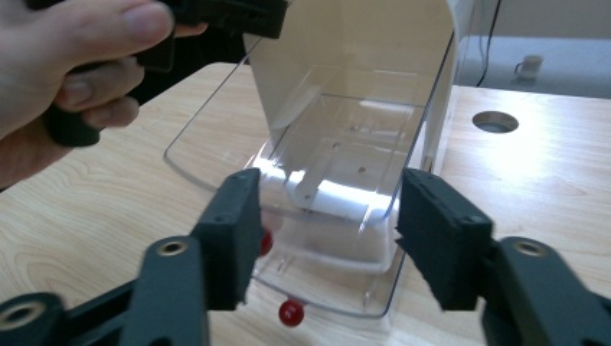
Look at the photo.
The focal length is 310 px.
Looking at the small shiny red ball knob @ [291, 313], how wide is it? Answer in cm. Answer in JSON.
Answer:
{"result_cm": 1.7}
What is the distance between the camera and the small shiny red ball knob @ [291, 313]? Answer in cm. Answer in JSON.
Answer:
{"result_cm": 21.3}
